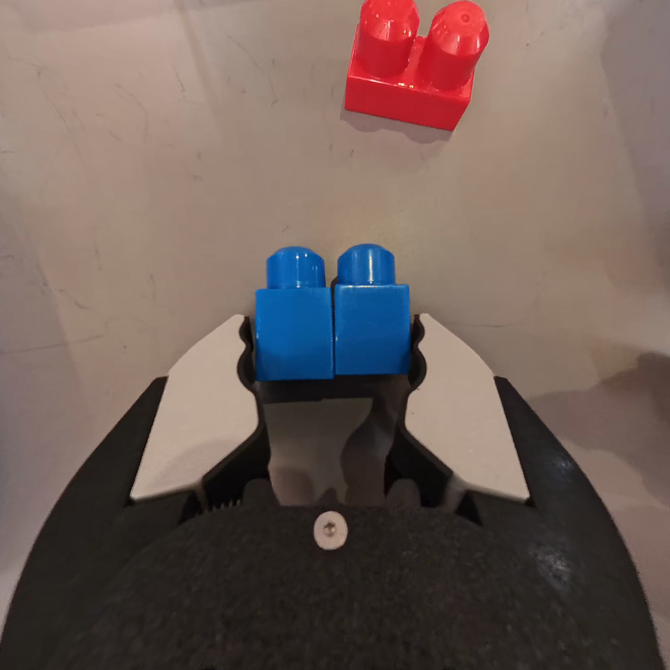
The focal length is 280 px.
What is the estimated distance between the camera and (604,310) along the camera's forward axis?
15.3cm

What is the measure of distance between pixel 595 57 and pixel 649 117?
48 mm

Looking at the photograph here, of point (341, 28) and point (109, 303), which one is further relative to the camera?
point (341, 28)

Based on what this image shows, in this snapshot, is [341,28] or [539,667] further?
[341,28]

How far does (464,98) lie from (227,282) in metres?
0.151

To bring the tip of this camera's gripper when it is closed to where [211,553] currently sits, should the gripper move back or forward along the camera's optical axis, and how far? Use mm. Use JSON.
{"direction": "back", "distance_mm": 97}

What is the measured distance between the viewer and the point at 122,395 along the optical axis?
137 millimetres

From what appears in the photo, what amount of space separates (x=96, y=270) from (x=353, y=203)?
137 mm

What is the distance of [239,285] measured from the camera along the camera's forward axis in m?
0.146

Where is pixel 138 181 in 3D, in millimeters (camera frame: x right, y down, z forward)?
(-104, -81, 148)

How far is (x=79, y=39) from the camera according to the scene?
15.4cm

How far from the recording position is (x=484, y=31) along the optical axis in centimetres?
12.4

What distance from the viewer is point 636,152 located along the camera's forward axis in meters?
0.163

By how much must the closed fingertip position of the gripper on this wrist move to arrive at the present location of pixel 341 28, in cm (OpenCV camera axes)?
(0.5, -16.8, 2.0)

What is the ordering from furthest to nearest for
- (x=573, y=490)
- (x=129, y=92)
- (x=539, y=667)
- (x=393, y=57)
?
(x=129, y=92) > (x=393, y=57) > (x=573, y=490) > (x=539, y=667)

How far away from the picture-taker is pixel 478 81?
163 millimetres

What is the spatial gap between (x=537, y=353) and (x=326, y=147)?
0.159 meters

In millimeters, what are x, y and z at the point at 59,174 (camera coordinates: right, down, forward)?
(-144, -84, 147)

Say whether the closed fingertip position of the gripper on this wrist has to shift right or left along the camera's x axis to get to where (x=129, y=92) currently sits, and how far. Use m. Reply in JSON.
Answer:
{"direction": "left", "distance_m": 0.110}

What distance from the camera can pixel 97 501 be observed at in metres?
0.057

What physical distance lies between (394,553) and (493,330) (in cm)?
13.3

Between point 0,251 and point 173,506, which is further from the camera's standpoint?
point 0,251

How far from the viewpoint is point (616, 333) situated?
15.2 centimetres

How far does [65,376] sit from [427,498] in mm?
169

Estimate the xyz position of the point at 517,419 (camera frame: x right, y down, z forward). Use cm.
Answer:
(4.8, 2.2, 7.4)

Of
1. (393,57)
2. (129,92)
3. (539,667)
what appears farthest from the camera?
(129,92)

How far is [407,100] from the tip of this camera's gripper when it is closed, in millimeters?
119
